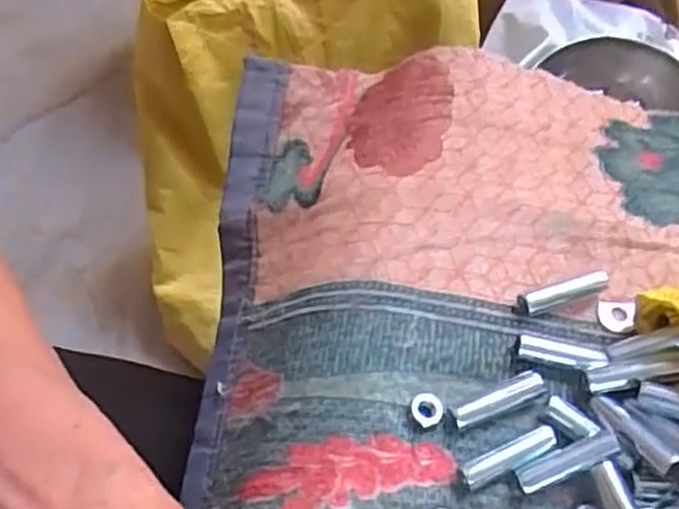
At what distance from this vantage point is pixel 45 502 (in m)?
0.24

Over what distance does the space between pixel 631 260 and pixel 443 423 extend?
0.13 m

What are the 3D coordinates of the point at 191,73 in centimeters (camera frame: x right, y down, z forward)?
(-13.7, -16.8, 67.4)

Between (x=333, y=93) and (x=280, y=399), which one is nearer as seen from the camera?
(x=280, y=399)

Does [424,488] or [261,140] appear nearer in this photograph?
[424,488]

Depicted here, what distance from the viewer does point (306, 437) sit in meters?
0.31

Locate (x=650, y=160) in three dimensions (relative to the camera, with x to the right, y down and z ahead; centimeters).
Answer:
(16.5, -5.0, 38.5)

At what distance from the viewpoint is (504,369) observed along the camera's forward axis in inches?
12.74

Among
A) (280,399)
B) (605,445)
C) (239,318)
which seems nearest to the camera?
(605,445)

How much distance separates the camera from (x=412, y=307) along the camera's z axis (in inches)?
13.01

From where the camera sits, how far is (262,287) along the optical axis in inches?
15.06

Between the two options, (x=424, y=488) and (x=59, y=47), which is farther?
(x=59, y=47)

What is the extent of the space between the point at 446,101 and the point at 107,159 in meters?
0.65

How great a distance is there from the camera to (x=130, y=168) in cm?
93.8

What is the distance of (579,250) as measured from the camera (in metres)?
0.35

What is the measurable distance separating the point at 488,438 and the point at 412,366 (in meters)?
0.04

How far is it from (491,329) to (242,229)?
0.477ft

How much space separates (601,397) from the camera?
12.24 inches

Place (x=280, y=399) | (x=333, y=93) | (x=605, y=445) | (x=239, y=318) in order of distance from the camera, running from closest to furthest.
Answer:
(x=605, y=445)
(x=280, y=399)
(x=239, y=318)
(x=333, y=93)

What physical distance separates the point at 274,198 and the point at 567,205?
15.1 cm

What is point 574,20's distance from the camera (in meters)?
0.70

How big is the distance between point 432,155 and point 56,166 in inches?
27.73

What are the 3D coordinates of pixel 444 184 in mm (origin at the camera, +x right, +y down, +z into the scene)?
(52, -35, 357)
